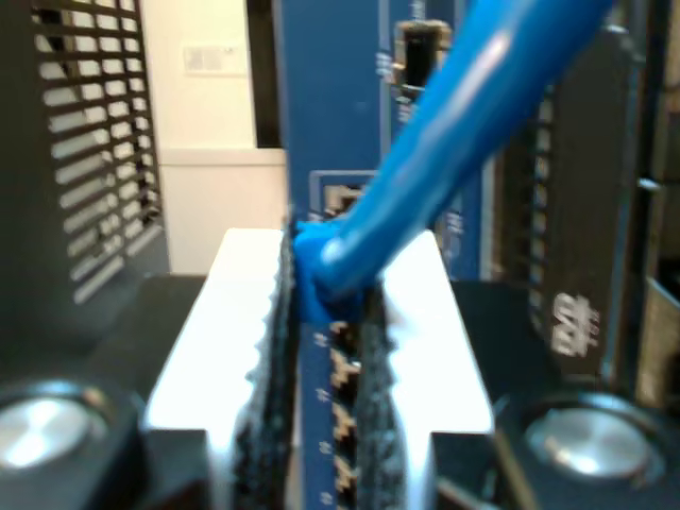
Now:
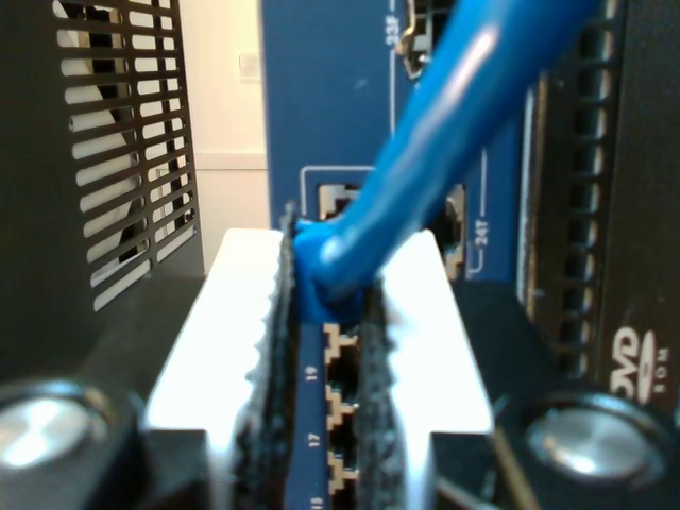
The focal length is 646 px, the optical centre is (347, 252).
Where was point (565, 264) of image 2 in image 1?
[520, 246]
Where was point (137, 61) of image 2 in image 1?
[104, 62]
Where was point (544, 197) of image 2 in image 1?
[504, 195]
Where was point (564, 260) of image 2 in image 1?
[519, 244]
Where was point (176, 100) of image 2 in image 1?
[140, 99]
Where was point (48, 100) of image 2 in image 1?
[28, 102]
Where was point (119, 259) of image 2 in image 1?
[93, 255]
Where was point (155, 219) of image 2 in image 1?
[125, 216]
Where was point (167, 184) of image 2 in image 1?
[133, 181]
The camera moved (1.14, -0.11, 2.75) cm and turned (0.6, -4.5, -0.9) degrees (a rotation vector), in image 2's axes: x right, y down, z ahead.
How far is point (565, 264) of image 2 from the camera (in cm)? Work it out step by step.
Same point in image 1: (520, 246)
Lens distortion: small
Corrected for the turn = (520, 246) rotated by (-0.6, 4.5, 0.9) degrees = (576, 256)
Disparity in x = 576 − 565 = 11 px
Pixels from centre = 576 − 347 = 229 px
Depth = (focal length × move right − pixels from centre × move ahead) ÷ disparity = (646 × 1.14 − 229 × 2.75) ÷ 11 = (736.44 − 629.75) ÷ 11 = 106.69 ÷ 11 = 9.7 cm
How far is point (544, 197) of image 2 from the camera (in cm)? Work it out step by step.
Same point in image 1: (504, 195)
Lens distortion: small
Corrected for the turn = (504, 195) rotated by (-0.6, 4.5, 0.9) degrees = (560, 204)
Disparity in x = 560 − 544 = 16 px
Pixels from centre = 560 − 347 = 213 px
Depth = (focal length × move right − pixels from centre × move ahead) ÷ disparity = (646 × 1.14 − 213 × 2.75) ÷ 16 = (736.44 − 585.75) ÷ 16 = 150.69 ÷ 16 = 9.4 cm
